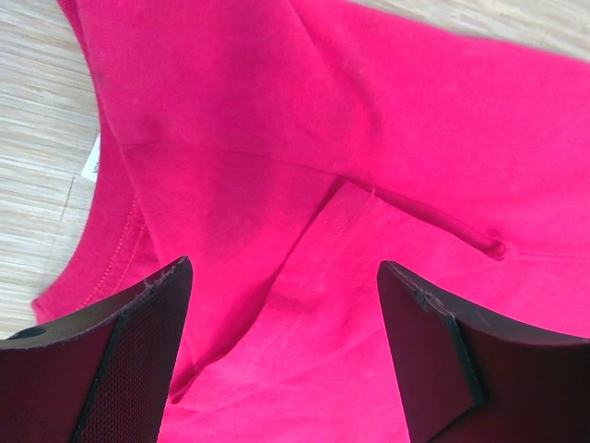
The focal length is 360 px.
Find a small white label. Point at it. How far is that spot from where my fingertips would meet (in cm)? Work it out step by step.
Where the fingertips would meet: pixel (287, 268), depth ~ 14.9 cm
Small white label: pixel (88, 173), depth ~ 17.5 cm
Ahead = object depth - fingertip depth = 17.5 - 14.9 = 2.6 cm
Right of the fingertips ~ -9.7 cm
Down from the fingertips ~ -4.3 cm
Straight-line distance = sqrt(ahead**2 + right**2 + down**2) = sqrt(2.6**2 + (-9.7)**2 + (-4.3)**2) = 10.9 cm
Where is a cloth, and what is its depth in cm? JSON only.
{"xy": [296, 143], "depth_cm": 17.9}
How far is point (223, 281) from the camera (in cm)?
19.5
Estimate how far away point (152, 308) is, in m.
0.105
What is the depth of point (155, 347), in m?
0.107
